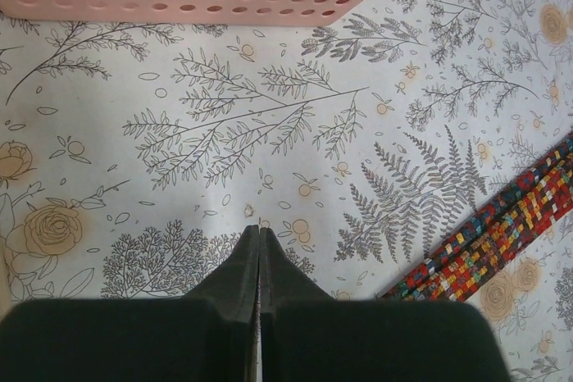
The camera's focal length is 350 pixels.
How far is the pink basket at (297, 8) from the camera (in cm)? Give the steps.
Actual size ≈ 18.6 cm
Edges: (0, 7), (352, 7)
Apparent size = 352 - 0 = 352 px
Distance from the camera = focal length * actual size / apparent size = 350 * 18.6 / 352 = 18.5 cm
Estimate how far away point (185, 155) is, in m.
0.206
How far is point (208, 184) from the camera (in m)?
0.210
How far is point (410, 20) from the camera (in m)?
0.273
